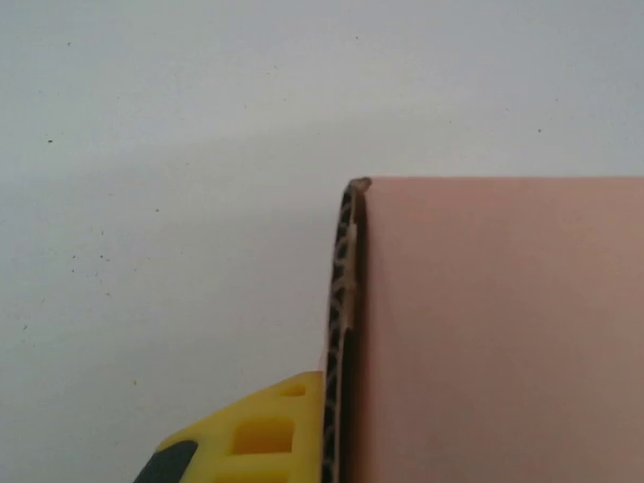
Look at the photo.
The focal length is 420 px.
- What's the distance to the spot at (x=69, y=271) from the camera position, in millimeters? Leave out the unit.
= 152
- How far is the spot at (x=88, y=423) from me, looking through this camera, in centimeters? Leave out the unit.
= 12.4
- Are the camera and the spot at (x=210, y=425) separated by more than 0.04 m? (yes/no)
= Yes.
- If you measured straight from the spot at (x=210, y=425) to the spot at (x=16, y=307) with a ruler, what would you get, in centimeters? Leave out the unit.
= 11.5
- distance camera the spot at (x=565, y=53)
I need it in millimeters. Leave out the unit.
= 248
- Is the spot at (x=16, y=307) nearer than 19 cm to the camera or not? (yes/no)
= Yes.
